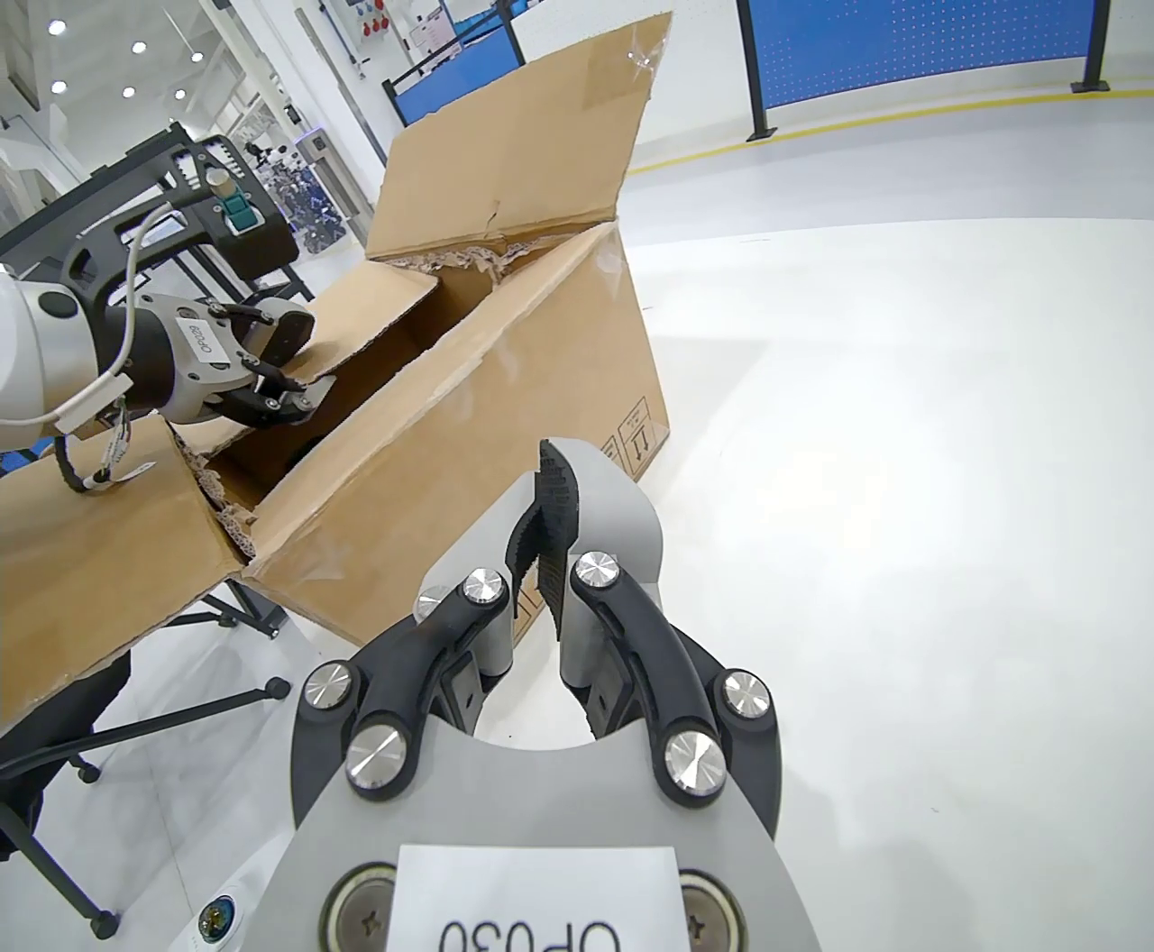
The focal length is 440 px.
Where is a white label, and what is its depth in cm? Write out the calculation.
Pixel: (458, 897)
Opposite edges: (394, 898), (681, 898)
Span in pixels = 681 - 394 = 287 px
Physical span ~ 3.2 cm
Distance from the camera = focal length * physical span / span in pixels = 440 * 3.2 / 287 = 4.9 cm
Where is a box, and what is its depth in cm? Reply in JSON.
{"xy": [490, 328], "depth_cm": 20.8}
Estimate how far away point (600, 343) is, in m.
0.24
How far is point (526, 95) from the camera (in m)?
0.27
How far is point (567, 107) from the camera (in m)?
0.25
